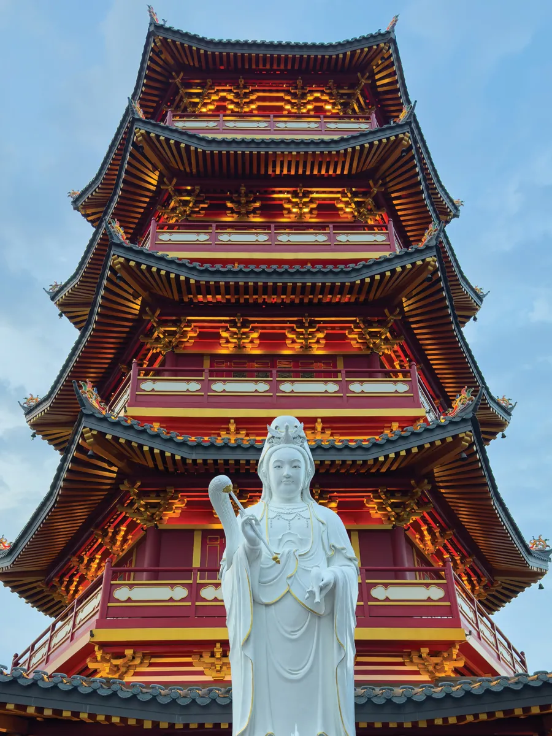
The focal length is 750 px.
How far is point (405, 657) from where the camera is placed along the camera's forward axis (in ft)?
40.2

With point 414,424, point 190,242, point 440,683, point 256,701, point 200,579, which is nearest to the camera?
point 256,701

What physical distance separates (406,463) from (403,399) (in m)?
1.86

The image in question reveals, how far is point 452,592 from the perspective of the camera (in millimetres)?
12195

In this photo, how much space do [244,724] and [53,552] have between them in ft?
37.7

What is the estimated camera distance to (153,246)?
17.6 metres

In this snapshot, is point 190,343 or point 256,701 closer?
point 256,701

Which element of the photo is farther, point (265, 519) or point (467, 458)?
point (467, 458)

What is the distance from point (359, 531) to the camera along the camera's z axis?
1402 centimetres

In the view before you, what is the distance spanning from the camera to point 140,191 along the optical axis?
1961 cm

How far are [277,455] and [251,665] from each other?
2039mm

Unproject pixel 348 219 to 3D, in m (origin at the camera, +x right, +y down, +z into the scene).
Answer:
(1.89, -3.89, 19.61)

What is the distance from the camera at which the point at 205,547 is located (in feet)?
45.0

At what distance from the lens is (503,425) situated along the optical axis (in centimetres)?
1969

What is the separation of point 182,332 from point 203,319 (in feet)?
1.87

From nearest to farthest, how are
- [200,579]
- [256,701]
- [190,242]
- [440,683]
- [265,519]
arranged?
[256,701] → [265,519] → [440,683] → [200,579] → [190,242]

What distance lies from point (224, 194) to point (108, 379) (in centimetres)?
566

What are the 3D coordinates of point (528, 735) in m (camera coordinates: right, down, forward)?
(3.48, 5.06, 10.32)

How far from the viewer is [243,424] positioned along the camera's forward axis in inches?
595

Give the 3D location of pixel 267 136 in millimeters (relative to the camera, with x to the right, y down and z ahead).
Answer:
(-236, -6132, 19844)

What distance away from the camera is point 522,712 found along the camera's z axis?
9.43 meters

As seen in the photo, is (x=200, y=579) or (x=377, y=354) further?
(x=377, y=354)

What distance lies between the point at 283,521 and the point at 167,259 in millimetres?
9756
